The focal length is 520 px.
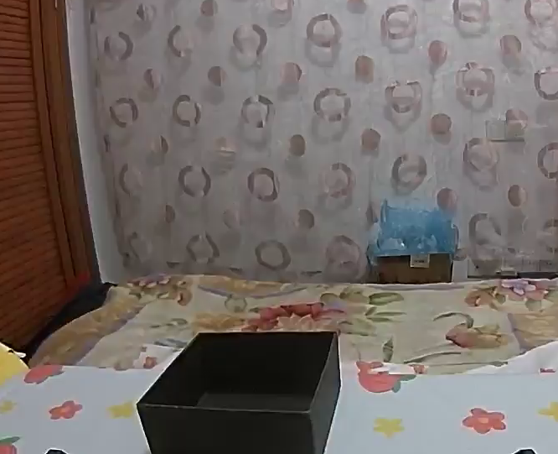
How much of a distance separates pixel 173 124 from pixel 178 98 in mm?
122

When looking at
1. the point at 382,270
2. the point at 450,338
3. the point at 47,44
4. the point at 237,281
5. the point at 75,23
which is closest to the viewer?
the point at 450,338

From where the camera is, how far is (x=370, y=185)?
2.212 metres

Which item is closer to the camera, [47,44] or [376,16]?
[47,44]

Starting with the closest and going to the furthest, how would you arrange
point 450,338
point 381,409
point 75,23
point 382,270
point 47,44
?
point 381,409 → point 450,338 → point 47,44 → point 382,270 → point 75,23

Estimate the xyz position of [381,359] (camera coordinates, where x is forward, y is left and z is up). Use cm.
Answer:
(109.7, -22.7, -28.9)

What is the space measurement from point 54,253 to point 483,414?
131.4 centimetres

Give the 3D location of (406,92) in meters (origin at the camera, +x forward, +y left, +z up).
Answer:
(2.098, -0.531, 0.580)

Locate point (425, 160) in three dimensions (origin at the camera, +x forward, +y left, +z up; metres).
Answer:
(2.145, -0.619, 0.295)

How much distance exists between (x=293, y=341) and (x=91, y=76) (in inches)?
90.24

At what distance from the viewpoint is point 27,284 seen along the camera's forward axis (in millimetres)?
1267

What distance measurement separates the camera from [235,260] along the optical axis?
2396 mm

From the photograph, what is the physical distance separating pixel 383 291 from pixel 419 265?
0.569 metres

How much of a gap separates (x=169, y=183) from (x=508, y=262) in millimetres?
1572

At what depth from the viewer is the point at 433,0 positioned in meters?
1.982

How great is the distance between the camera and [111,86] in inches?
92.21

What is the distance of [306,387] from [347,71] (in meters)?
1.898

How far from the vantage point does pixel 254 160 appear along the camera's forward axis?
7.495 ft

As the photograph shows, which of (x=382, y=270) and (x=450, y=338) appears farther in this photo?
(x=382, y=270)

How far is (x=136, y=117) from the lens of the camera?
2.349 m

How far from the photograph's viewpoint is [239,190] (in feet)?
7.620

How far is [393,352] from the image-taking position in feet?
3.674
